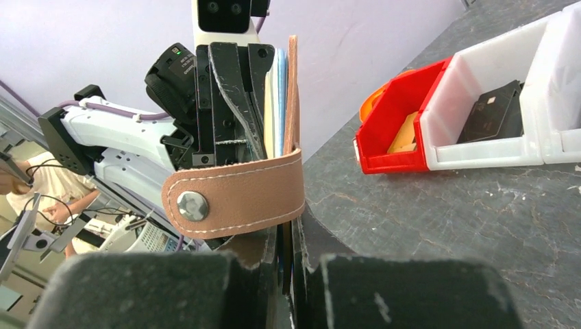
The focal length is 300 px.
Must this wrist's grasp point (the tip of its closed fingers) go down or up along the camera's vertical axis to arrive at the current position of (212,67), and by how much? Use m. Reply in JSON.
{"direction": "up", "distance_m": 0.091}

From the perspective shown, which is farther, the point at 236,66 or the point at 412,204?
the point at 412,204

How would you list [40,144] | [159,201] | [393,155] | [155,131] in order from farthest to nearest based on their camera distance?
[40,144]
[159,201]
[393,155]
[155,131]

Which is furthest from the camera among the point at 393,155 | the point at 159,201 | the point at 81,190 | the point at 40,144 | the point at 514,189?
the point at 81,190

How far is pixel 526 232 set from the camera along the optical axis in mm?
272

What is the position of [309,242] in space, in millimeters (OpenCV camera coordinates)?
(6, 22, 85)

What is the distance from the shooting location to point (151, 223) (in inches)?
32.62

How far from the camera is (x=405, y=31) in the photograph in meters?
0.764

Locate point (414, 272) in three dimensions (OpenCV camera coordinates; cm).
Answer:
(1.4, 1.2, 3.3)

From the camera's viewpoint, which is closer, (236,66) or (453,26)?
(236,66)

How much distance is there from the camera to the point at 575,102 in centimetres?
29.9

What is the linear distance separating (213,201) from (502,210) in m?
0.325

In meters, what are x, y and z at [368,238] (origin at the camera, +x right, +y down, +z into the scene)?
(0.111, 0.102, 0.411)

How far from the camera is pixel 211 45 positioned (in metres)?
0.222

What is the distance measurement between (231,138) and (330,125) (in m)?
0.610

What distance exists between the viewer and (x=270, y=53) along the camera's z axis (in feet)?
0.758

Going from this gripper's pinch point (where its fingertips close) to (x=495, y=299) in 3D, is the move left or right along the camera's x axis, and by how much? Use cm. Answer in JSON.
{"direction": "right", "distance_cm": 2.3}

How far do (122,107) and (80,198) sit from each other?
50.3cm

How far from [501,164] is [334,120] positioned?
52.9 centimetres

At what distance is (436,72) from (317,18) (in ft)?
1.240

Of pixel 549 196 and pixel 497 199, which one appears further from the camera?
pixel 497 199

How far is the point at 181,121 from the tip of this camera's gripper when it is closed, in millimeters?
219

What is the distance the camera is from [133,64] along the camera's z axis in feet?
2.261

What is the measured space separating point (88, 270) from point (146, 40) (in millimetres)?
775

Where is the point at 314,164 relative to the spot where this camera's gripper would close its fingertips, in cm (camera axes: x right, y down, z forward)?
(6.4, -2.0, 56.3)

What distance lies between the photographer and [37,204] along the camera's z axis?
0.683 metres

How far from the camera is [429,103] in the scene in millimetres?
385
